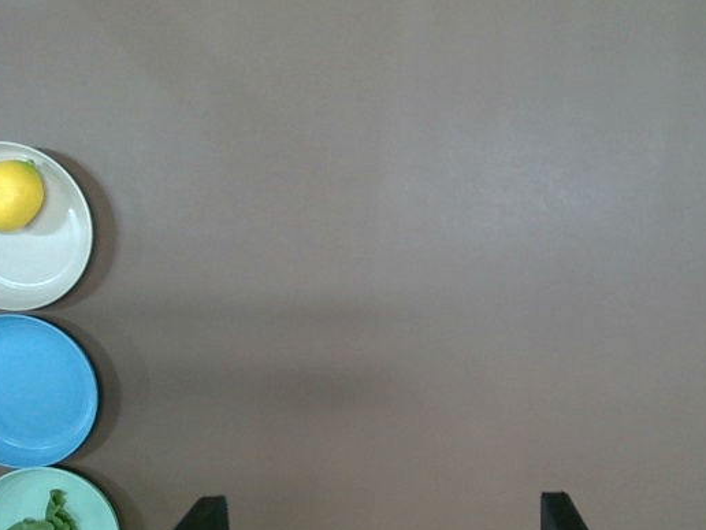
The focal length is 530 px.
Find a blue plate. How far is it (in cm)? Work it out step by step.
Position in the image: (40, 393)
Edges: (39, 319), (39, 464)
Size in pixels = 464 − 319 = 145 px
True size ≈ 18.5 cm
Depth = focal length × true size / size in pixels = 530 × 18.5 / 145 = 67.6 cm
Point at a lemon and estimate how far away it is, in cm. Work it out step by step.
Position in the image: (12, 189)
Edges: (12, 160), (12, 230)
Size in pixels = 230 − 160 = 70 px
True size ≈ 7.6 cm
Depth = focal length × true size / size in pixels = 530 × 7.6 / 70 = 57.5 cm
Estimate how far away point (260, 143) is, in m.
0.630
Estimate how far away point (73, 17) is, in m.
0.616
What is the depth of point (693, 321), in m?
0.646
